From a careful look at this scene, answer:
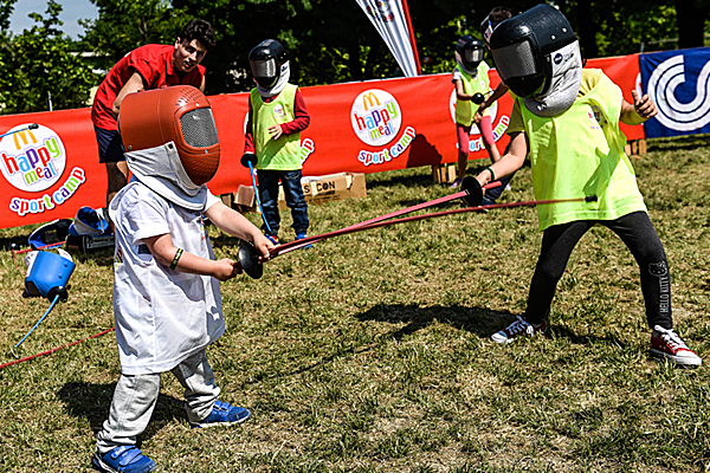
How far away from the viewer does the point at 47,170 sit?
8250 mm

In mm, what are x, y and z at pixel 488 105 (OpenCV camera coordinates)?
(1422, -1396, 6719)

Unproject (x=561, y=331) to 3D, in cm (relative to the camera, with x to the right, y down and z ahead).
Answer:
(137, 63, 416)

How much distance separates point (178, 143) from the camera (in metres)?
2.82

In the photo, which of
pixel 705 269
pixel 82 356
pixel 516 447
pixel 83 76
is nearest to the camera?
pixel 516 447

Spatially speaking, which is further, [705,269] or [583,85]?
[705,269]

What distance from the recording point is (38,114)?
27.0 ft

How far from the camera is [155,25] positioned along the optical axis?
36938 millimetres

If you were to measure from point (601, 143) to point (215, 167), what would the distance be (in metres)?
2.16

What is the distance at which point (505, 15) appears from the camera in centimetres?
716

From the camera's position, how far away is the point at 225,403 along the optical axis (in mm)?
3402

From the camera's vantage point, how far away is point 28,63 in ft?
86.7

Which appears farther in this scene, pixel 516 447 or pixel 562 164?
pixel 562 164

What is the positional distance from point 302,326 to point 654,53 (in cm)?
935

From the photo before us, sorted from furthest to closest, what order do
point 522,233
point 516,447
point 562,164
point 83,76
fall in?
point 83,76 → point 522,233 → point 562,164 → point 516,447

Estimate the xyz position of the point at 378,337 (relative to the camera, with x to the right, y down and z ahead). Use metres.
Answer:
(0.16, 0.69, 4.31)

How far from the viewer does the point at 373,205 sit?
348 inches

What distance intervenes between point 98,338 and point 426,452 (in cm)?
279

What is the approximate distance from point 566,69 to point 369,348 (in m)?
2.08

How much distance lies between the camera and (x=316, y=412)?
11.0ft

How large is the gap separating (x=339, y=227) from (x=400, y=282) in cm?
226

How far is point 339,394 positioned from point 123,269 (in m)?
1.37

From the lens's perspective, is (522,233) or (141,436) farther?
(522,233)
